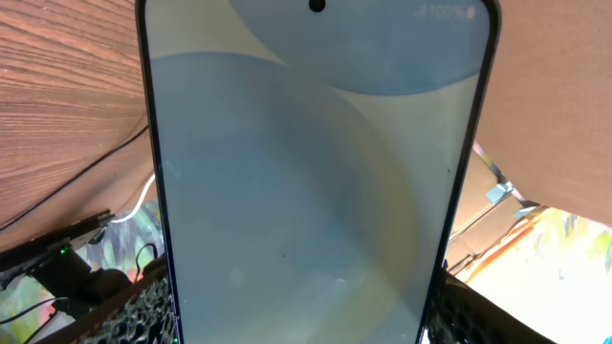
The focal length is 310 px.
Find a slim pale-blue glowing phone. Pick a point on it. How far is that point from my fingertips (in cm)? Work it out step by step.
Where the fingertips would meet: at (304, 282), depth ≈ 9.5 cm
Slim pale-blue glowing phone: at (306, 191), depth ≈ 7.7 cm
Ahead = object depth - fingertip depth = 7.7 - 9.5 = -1.8 cm
Right of the fingertips ≈ 0.1 cm
Down from the fingertips ≈ -2.9 cm
Straight-line distance = √(ahead² + right² + down²) = √((-1.8)² + 0.1² + (-2.9)²) = 3.4 cm
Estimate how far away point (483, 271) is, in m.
1.027
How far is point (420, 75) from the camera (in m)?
0.066
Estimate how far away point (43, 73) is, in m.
0.242
